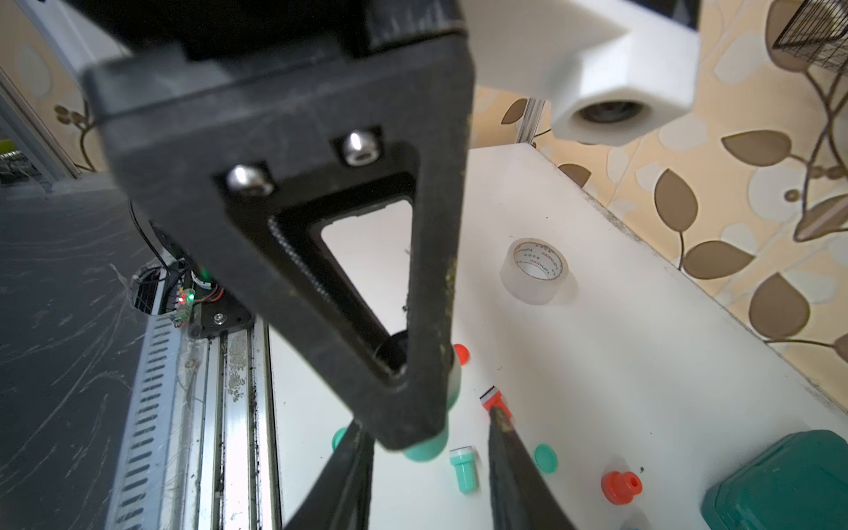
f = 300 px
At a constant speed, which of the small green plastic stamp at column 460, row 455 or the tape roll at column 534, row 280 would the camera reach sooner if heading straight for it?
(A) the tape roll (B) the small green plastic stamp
(B)
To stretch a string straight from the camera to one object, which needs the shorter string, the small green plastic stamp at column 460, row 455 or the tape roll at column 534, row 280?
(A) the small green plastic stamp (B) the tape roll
(A)
